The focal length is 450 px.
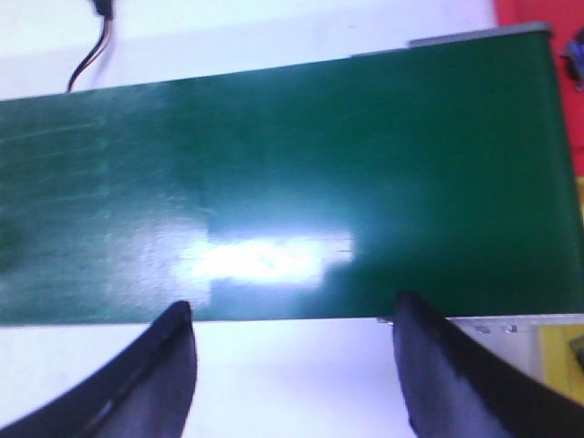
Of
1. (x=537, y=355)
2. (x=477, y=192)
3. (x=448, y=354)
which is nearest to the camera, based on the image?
(x=448, y=354)

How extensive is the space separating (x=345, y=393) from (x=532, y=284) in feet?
0.471

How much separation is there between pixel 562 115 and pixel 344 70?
0.121 meters

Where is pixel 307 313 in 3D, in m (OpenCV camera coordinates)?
(0.010, 0.058, 0.248)

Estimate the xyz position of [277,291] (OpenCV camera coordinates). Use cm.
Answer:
(-0.7, 4.7, 25.2)

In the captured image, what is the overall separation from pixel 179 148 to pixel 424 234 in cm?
15.1

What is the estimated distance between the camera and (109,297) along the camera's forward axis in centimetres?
26.6

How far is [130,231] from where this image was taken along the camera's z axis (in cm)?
27.0

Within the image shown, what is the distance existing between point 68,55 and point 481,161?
1.076 feet

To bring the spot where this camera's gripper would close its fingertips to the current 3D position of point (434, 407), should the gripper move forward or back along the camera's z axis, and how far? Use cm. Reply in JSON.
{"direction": "back", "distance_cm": 2.8}

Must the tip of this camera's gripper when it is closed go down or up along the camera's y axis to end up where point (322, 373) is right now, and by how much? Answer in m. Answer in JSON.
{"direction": "down", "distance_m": 0.082}

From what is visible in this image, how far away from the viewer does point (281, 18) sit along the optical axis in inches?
13.75

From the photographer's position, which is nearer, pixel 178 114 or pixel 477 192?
pixel 477 192

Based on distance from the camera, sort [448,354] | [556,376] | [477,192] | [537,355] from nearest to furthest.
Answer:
[448,354], [477,192], [556,376], [537,355]

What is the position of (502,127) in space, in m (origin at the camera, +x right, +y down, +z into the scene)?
(0.115, -0.044, 0.246)

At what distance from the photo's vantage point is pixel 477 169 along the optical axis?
245 millimetres

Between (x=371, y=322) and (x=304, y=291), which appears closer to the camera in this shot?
(x=304, y=291)

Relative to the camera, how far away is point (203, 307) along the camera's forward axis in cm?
25.7

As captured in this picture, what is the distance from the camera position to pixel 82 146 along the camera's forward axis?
0.281 metres

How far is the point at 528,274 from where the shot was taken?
23.4cm

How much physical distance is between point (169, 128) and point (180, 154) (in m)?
0.018

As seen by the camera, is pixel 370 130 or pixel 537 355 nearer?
pixel 370 130

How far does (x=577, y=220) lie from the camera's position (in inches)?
9.30

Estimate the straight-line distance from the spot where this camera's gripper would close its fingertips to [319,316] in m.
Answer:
0.134

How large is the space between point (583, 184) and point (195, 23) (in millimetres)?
298

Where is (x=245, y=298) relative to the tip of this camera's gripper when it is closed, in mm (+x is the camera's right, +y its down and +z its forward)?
(-28, 19, 138)

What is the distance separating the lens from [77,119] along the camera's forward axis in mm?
283
